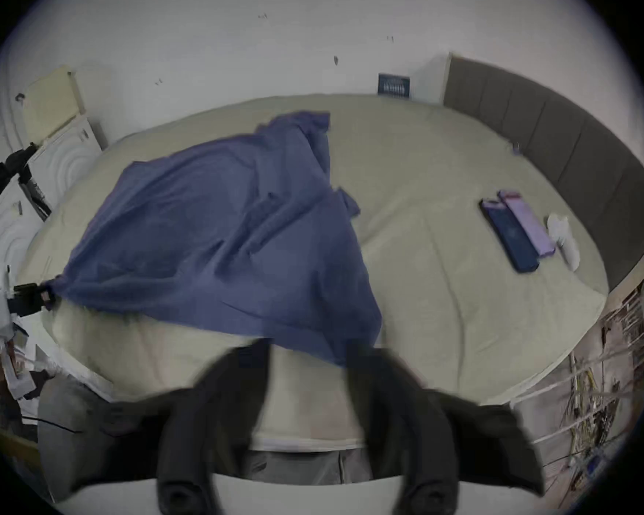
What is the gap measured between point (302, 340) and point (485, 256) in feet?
0.875

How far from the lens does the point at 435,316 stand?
195mm

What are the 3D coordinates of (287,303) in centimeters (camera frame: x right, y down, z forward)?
(-3.2, 4.3, 19.3)

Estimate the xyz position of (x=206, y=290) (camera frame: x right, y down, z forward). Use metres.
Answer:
(-0.126, 0.037, 0.203)

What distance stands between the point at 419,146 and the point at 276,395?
52.5cm

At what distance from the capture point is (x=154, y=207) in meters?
0.294

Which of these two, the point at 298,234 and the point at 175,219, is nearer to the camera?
the point at 298,234

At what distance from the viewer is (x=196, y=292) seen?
0.204 meters

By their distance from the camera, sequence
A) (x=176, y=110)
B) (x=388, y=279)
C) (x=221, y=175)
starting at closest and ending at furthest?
(x=388, y=279) → (x=221, y=175) → (x=176, y=110)

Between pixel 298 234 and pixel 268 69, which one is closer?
pixel 298 234

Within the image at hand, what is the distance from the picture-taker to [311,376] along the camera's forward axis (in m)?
0.169

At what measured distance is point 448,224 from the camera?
0.269m

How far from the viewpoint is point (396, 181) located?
32.1 centimetres

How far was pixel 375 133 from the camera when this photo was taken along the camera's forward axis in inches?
17.38

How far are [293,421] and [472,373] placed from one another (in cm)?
18.0

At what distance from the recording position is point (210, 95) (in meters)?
0.770

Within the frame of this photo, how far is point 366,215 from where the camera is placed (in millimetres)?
274

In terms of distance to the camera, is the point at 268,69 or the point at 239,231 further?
the point at 268,69

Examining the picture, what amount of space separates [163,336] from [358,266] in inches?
9.34

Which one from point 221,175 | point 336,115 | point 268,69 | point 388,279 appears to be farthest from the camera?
point 268,69

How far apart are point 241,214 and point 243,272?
0.089 m

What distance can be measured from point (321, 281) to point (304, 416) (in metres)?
0.128

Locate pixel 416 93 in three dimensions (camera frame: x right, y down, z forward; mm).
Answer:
(532, -882, 826)
